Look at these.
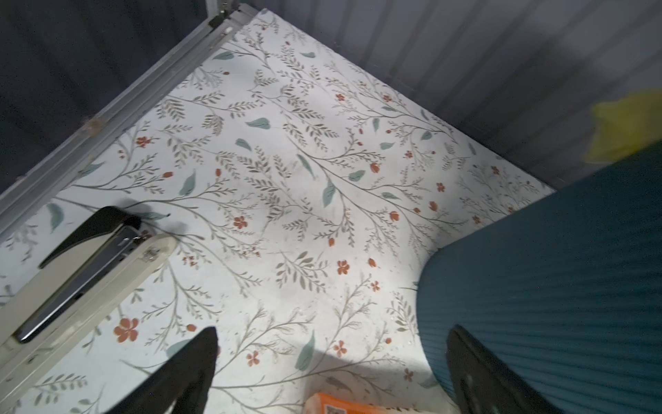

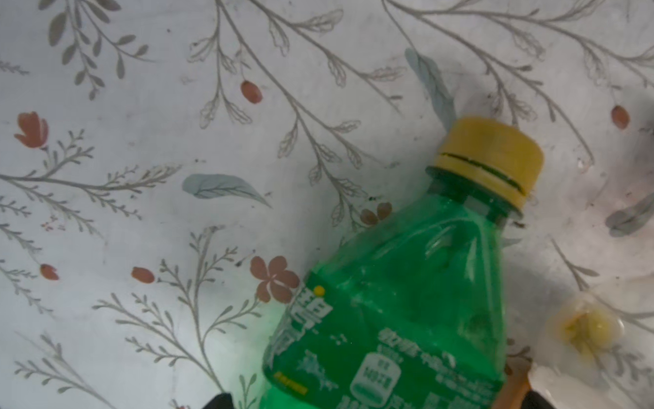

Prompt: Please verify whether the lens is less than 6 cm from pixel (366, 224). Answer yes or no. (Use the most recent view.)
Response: No

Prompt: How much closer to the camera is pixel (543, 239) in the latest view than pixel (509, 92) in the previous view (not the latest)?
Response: 28 cm

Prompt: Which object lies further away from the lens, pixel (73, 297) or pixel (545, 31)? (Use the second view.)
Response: Pixel (73, 297)

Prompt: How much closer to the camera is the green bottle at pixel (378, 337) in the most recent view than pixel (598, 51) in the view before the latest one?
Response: 23 cm

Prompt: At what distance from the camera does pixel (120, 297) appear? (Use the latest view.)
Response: 14 cm

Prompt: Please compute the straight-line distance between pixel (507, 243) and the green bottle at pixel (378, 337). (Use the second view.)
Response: 6 cm

